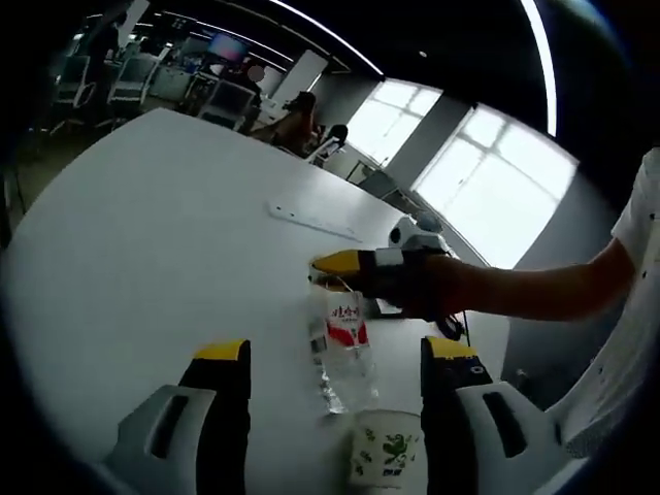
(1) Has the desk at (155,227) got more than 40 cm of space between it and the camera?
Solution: No.
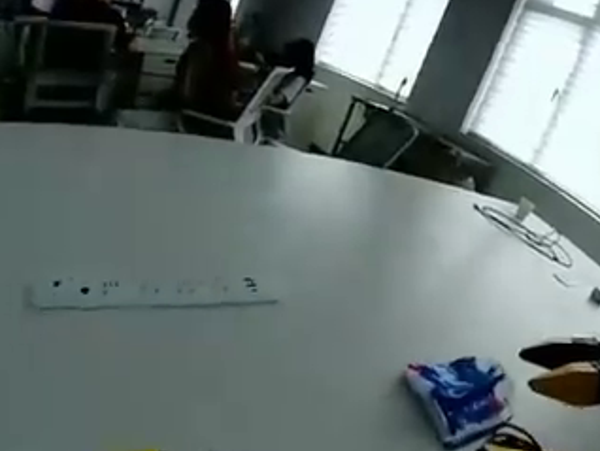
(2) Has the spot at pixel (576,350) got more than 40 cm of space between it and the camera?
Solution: No.
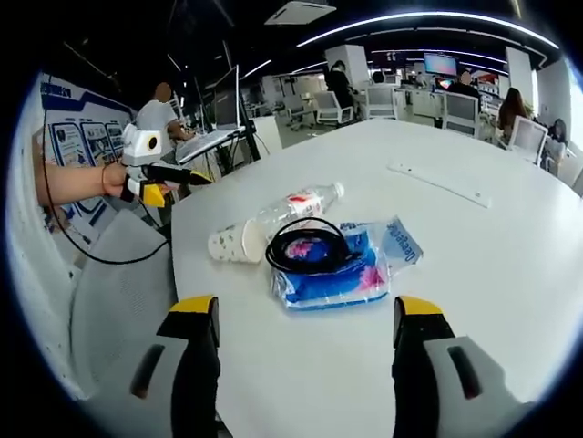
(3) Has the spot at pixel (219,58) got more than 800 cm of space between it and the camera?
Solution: No.
